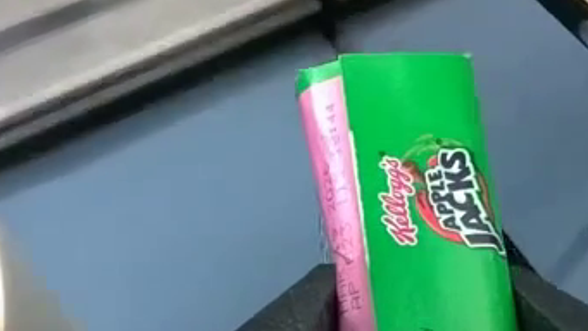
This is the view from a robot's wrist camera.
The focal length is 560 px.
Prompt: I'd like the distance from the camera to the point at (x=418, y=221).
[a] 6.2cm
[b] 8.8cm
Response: [b] 8.8cm

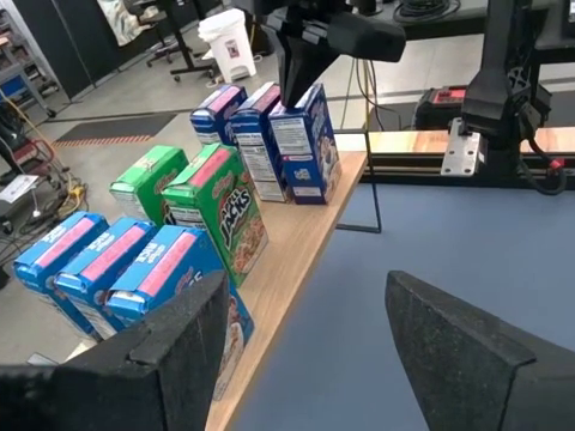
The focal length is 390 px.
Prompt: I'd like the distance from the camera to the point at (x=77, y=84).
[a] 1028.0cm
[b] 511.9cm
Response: [b] 511.9cm

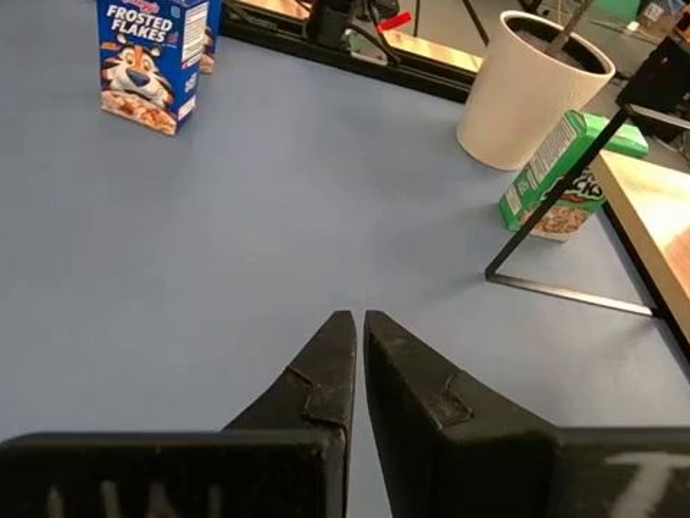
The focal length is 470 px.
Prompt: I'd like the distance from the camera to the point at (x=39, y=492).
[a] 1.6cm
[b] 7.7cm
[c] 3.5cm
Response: [c] 3.5cm

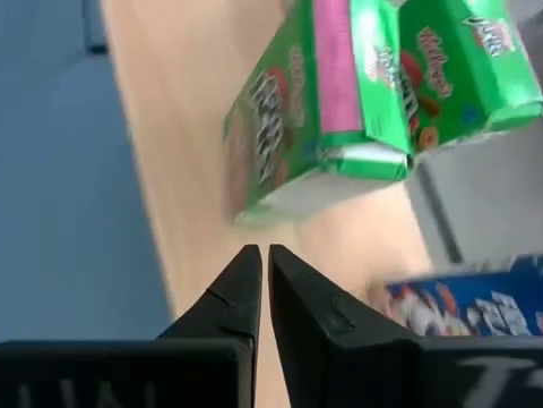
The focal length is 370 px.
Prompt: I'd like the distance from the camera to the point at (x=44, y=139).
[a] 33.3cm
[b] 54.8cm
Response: [a] 33.3cm

